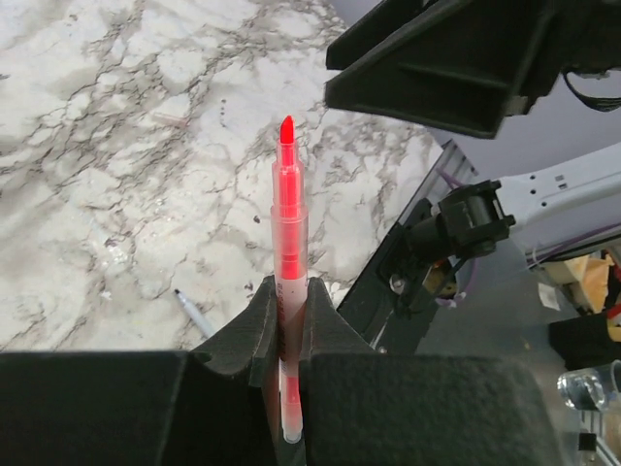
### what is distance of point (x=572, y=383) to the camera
26.2 in.

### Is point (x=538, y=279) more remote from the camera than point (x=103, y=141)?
Yes.

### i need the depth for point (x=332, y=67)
8.8 in.

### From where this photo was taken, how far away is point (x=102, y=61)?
15.2 in.

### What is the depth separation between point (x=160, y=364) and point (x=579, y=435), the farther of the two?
24.8 in.

